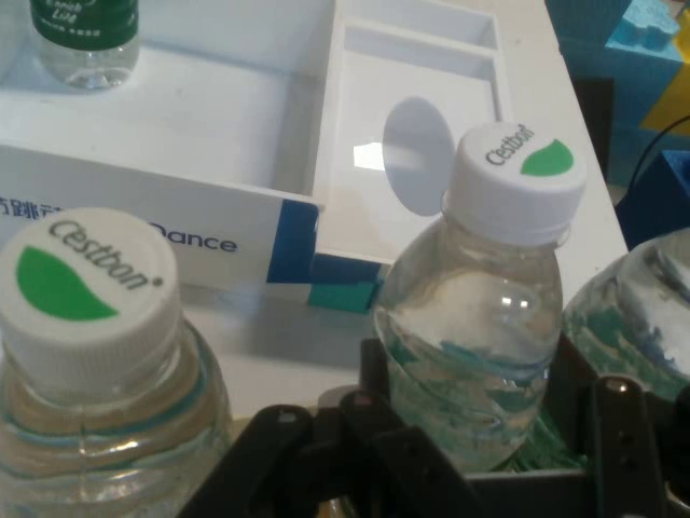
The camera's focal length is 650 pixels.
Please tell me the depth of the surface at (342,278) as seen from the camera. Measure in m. It's 0.311 m away.
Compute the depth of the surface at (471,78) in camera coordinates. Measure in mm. Its depth is about 396 mm.
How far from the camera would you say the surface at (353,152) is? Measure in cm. Close to 32.6 cm.
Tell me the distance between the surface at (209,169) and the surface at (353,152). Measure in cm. 10.9 cm or so.
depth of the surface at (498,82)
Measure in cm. 38.6 cm, roughly.
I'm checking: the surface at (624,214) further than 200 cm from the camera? nope
